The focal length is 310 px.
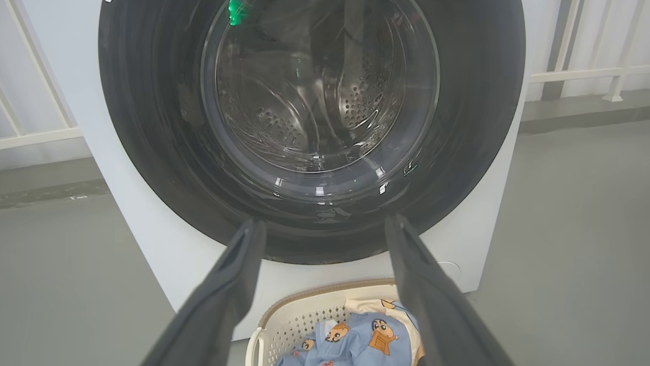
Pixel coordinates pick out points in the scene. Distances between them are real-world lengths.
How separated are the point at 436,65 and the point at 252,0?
230 mm

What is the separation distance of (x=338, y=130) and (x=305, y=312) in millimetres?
323

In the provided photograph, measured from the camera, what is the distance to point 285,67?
1.348 ft

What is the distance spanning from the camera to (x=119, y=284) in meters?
0.748

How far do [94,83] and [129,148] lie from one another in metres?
0.081

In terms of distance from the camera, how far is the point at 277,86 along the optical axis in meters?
0.422

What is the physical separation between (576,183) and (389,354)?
0.898 m

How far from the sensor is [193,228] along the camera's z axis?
0.452 meters

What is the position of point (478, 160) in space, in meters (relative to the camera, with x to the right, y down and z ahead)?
(0.206, -0.031, 0.405)

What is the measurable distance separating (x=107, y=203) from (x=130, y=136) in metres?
0.830

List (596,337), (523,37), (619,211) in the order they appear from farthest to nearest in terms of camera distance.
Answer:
(619,211), (596,337), (523,37)

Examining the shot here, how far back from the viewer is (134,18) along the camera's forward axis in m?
0.281

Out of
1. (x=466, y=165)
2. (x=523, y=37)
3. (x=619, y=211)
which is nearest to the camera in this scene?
(x=523, y=37)

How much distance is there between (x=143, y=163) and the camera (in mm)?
357

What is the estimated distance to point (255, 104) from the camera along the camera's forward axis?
0.426 metres

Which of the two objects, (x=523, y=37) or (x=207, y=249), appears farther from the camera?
(x=207, y=249)

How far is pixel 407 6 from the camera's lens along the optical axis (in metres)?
0.338

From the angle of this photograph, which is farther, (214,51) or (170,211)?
(170,211)

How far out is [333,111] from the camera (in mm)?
454

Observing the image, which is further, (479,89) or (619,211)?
(619,211)

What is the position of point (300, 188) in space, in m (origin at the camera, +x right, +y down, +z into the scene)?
(-0.037, 0.008, 0.468)

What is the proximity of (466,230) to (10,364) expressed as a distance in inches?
36.18

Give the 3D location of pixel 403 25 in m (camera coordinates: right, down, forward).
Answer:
(0.098, -0.195, 0.365)
